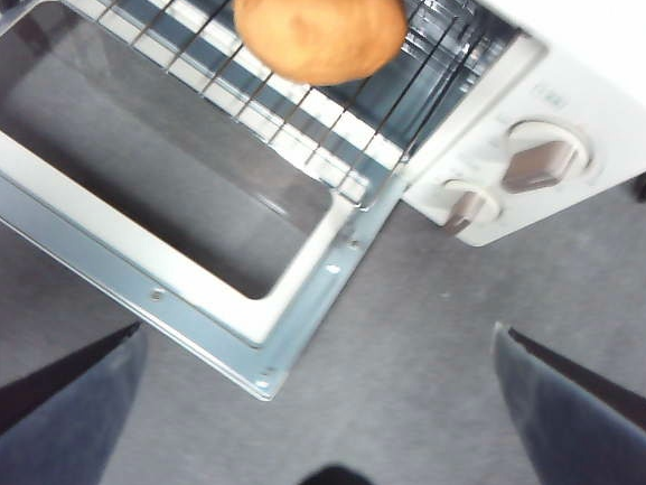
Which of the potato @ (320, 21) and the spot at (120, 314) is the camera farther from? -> Of the potato @ (320, 21) and the spot at (120, 314), the more remote from the camera is the spot at (120, 314).
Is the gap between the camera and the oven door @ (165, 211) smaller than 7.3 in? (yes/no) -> No.
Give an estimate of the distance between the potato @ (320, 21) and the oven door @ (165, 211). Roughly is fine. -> The oven door @ (165, 211) lies at a distance from the potato @ (320, 21) of about 7 in.
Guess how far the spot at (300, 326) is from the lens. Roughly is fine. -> Seen from the camera, the spot at (300, 326) lies at a depth of 11 in.
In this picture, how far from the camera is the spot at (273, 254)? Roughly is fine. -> The distance between the lens and the spot at (273, 254) is 13 in.
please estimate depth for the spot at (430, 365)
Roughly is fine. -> The spot at (430, 365) lies at roughly 13 in from the camera.
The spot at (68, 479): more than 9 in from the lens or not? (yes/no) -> No.
